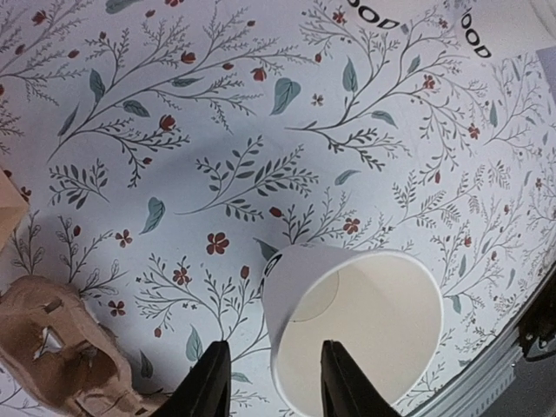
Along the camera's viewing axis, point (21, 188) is 17.1 centimeters out.
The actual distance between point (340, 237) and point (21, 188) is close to 25.8 centimeters.
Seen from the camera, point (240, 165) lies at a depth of 20.9 centimeters.
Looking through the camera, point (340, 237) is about 22.7 centimeters away.
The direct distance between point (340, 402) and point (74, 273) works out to 20.4 centimeters.
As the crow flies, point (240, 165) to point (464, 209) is 22.4 centimeters.
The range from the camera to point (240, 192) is 20.9 centimeters.
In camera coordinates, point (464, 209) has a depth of 25.8 centimeters.
